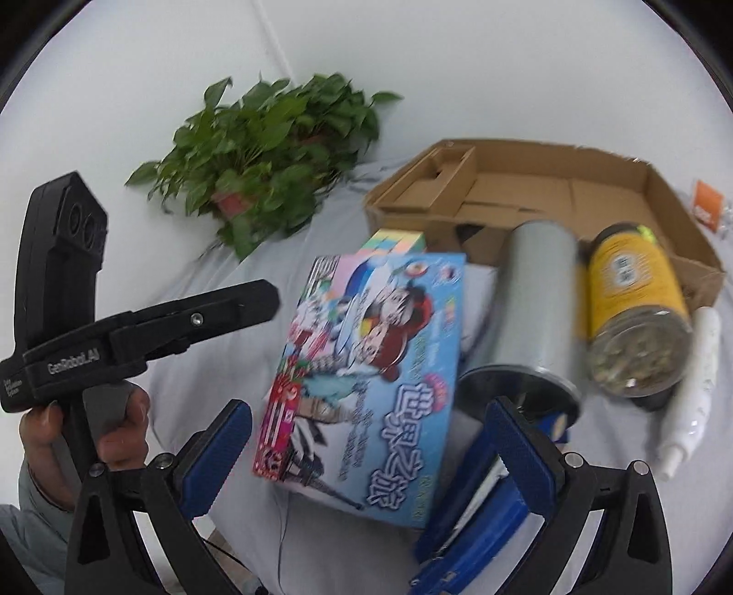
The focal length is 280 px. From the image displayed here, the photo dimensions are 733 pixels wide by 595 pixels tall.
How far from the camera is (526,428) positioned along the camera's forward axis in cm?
7.8

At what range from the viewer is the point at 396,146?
2.300 ft

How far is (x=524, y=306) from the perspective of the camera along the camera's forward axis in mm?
166

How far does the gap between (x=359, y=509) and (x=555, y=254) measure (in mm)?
228

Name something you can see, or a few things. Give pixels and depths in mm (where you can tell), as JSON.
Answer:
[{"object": "colourful game box", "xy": [371, 366]}, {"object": "open cardboard box", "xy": [596, 206], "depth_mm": 323}, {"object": "white tube", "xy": [692, 398]}, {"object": "silver cylinder", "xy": [527, 298], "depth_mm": 170}, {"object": "potted plant", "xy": [270, 151], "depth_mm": 501}, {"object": "pastel cube", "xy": [394, 240], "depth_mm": 304}]

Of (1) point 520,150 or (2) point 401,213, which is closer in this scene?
(2) point 401,213

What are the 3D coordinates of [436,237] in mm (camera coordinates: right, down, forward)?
(77, -84, 295)

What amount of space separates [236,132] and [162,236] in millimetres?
324

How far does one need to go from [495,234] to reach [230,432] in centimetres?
27.0

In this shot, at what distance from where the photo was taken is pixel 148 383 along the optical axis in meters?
0.357

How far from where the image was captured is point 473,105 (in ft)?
1.642

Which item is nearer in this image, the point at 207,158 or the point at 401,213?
the point at 401,213

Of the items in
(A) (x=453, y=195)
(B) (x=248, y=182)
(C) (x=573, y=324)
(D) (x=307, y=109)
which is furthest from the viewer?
(D) (x=307, y=109)

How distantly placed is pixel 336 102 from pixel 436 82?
0.253 meters

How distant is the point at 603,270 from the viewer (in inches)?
6.27

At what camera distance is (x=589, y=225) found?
29.8cm

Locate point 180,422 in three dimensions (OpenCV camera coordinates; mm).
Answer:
(-234, 136, 282)

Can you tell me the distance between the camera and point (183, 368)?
35.5 cm
